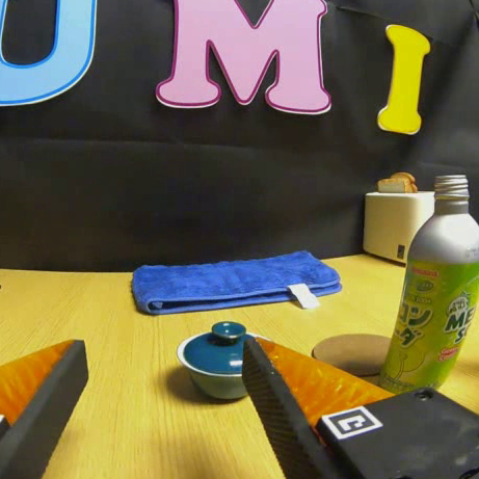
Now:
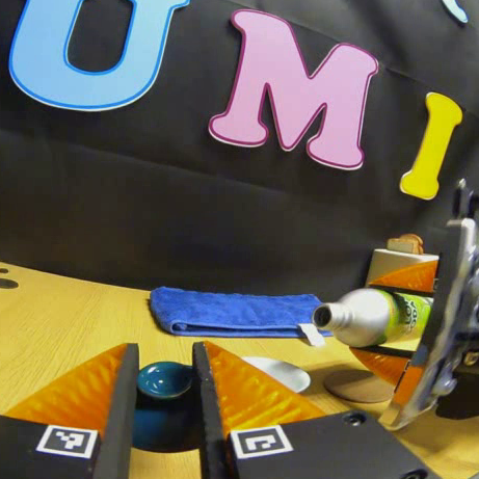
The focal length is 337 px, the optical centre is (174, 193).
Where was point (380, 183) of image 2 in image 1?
[356, 123]
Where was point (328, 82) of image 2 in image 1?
[275, 29]
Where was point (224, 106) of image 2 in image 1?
[169, 71]
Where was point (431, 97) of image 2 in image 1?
[392, 29]
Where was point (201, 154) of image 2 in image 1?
[155, 124]
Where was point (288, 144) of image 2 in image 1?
[245, 98]
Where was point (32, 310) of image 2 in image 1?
[12, 308]
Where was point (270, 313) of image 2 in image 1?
[256, 277]
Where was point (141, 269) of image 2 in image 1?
[127, 252]
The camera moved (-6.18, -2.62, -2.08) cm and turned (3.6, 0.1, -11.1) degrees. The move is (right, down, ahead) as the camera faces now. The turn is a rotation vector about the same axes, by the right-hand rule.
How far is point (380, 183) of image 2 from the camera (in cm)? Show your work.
Same point in image 1: (356, 123)
Lens distortion: too large to triangulate
Depth: about 71.4 cm
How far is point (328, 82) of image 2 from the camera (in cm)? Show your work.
Same point in image 1: (275, 29)
Lens distortion: too large to triangulate
Depth: about 67.6 cm
